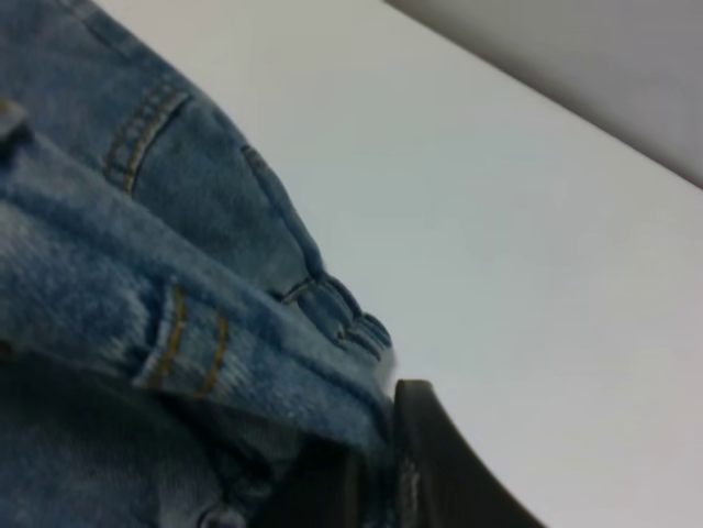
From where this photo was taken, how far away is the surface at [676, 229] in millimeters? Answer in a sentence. The z-distance from the camera to the surface at [676, 229] is 361 millimeters.
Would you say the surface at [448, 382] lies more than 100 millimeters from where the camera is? yes
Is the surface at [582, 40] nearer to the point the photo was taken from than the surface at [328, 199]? no
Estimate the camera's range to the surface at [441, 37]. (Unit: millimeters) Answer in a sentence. The distance between the lens and the surface at [441, 37] is 335 millimeters.
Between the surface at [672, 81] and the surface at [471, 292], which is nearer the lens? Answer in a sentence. Between the surface at [471, 292] and the surface at [672, 81], the one more in the foreground is the surface at [471, 292].
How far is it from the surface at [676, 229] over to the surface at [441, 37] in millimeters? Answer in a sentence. The surface at [441, 37] lies at a distance from the surface at [676, 229] of about 162 millimeters.
